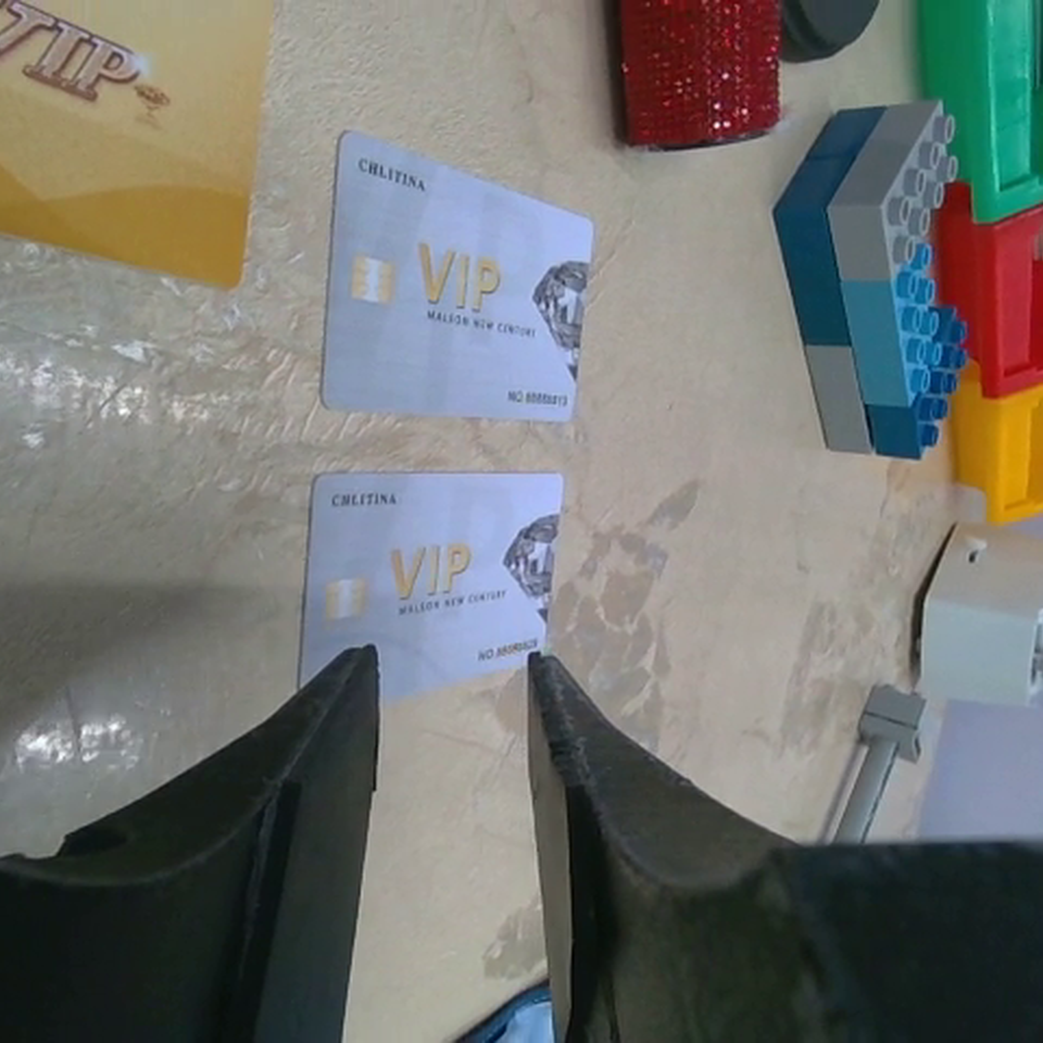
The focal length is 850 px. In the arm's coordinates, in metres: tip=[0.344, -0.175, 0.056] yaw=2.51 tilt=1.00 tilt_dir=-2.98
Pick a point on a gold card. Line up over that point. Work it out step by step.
Gold card: at (29, 111)
Where the gripper would land: (302, 616)
Error right in the image ≈ -0.048 m
Error up in the image ≈ 0.088 m
Image right, in the arm's axes = (cos(yaw), sin(yaw)) = (cos(2.51), sin(2.51)) = (-0.807, 0.590)
Image up, in the arm's axes = (-sin(yaw), cos(yaw)) = (-0.590, -0.807)
Move = error right × image right + error up × image up = -0.048 × (-0.807, 0.590) + 0.088 × (-0.590, -0.807) = (-0.013, -0.099) m
New position = tip + move = (0.344, -0.175) + (-0.013, -0.099) = (0.331, -0.274) m
Distance to move = √((-0.013)² + (-0.099)²) = 0.100 m
Lined up before moving (within 0.02 m)? 0.100 ≥ 0.02, so no
